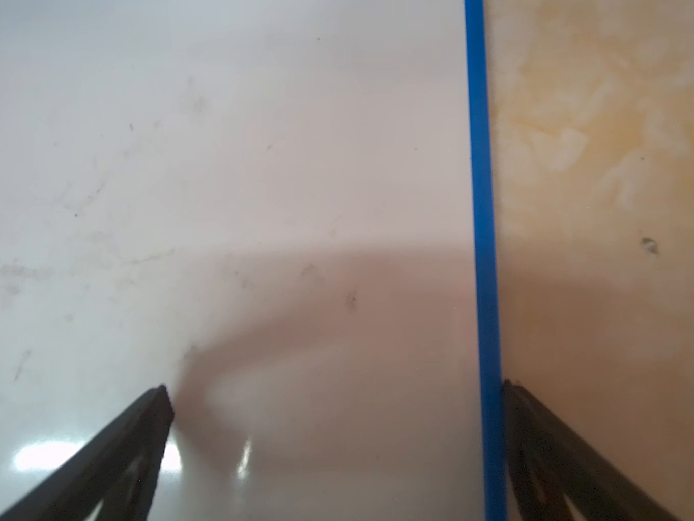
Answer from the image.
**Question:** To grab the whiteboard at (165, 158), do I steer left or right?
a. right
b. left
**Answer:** b

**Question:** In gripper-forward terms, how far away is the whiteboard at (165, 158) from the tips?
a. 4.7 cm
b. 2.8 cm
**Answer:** a

